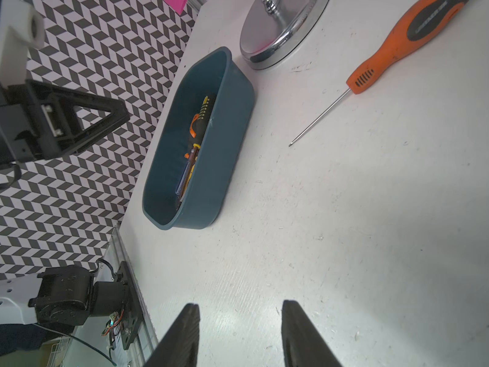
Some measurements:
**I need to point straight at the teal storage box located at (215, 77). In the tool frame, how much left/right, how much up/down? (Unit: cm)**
Move 2.0 cm left and 9.4 cm up.

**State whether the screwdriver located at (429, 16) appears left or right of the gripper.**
Right, as far as I can tell.

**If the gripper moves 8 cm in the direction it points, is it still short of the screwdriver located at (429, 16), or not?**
yes

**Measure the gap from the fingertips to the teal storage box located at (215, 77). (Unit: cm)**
Something like 32.4 cm.

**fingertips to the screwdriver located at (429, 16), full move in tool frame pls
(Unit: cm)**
It's 13.7 cm right, 12.6 cm up and 11.5 cm forward in the gripper's frame.

